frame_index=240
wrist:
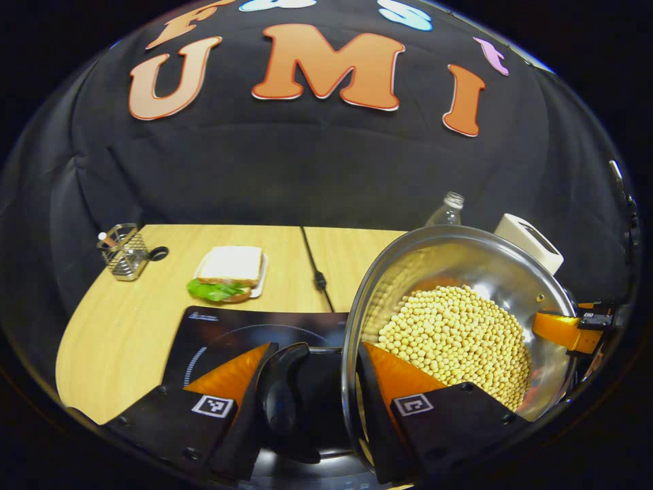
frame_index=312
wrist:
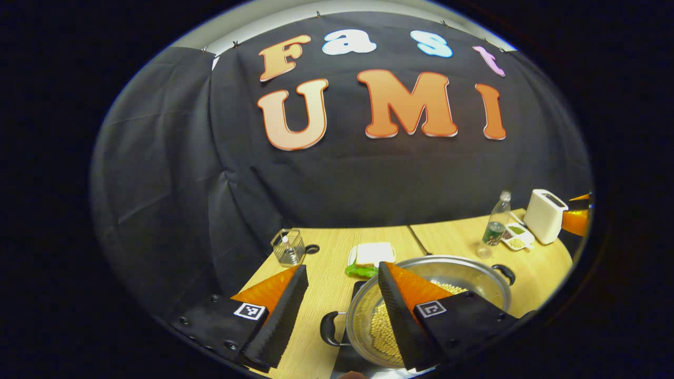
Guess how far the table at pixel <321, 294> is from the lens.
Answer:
about 14.2 in
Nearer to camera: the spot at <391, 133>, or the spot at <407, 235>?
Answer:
the spot at <391, 133>
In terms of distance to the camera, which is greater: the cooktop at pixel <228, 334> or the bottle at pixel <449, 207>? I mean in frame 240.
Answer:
the bottle
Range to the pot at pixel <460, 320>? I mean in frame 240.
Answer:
about 7.3 in
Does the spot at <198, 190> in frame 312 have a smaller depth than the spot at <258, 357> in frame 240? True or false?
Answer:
false
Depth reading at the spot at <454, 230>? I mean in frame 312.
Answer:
about 20.7 in
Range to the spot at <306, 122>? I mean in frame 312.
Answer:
about 21.3 in
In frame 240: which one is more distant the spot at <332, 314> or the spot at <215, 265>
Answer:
the spot at <215, 265>
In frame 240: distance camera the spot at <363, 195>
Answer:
about 21.4 in
